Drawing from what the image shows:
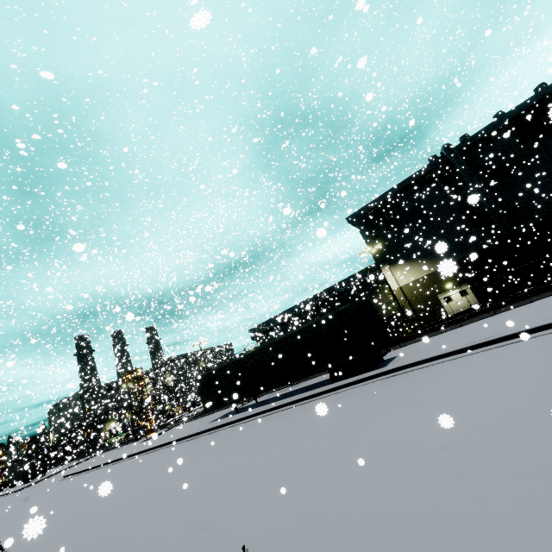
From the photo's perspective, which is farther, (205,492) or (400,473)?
(205,492)

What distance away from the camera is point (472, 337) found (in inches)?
482

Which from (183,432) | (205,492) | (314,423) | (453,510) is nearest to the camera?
(453,510)

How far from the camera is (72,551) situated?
7.26m

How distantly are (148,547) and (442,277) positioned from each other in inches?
1194

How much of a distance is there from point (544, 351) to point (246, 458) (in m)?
9.41

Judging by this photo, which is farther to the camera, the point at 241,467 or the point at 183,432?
the point at 183,432

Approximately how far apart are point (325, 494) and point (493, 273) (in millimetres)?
31312

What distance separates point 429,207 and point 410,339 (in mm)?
17753

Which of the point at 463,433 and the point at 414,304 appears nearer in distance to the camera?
the point at 463,433

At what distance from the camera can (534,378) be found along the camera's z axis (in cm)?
616

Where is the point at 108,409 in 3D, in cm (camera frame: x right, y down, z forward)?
(-4505, 3579, 7412)

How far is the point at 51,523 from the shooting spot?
445 inches

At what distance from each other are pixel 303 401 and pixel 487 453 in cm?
1186

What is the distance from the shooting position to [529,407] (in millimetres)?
5004

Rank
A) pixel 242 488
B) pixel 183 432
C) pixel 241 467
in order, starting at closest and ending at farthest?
pixel 242 488 < pixel 241 467 < pixel 183 432

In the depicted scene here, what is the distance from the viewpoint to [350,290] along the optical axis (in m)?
44.7

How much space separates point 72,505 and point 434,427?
17.0 metres

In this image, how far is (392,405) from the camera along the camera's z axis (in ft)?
27.4

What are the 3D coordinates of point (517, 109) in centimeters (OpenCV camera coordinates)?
(2306, -1597, 2641)

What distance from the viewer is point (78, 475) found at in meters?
25.6

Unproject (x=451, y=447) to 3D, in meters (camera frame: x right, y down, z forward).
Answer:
(3.02, 2.95, 4.75)

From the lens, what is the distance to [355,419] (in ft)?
27.9
